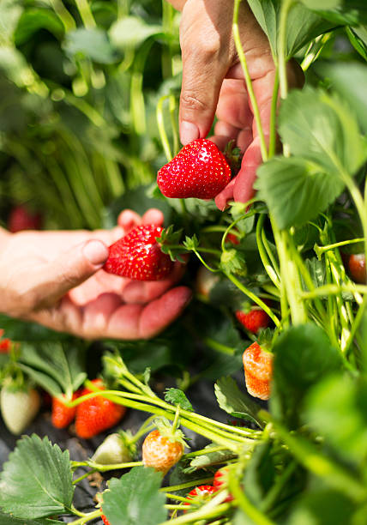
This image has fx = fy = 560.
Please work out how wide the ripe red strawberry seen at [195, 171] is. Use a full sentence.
The estimated width of the ripe red strawberry seen at [195, 171] is 3.2 cm.
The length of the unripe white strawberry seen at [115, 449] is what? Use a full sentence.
From one end to the other, the unripe white strawberry seen at [115, 449] is roughly 3.0 cm.
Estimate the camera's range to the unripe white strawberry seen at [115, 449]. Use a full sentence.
The image puts the unripe white strawberry seen at [115, 449] at a depth of 37.6 cm.
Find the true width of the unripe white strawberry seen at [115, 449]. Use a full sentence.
The width across the unripe white strawberry seen at [115, 449] works out to 2.0 cm.
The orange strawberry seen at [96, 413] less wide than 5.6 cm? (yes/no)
yes
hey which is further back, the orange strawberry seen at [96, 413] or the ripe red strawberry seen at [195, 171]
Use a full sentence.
Looking at the orange strawberry seen at [96, 413] and the ripe red strawberry seen at [195, 171], the one further back is the orange strawberry.
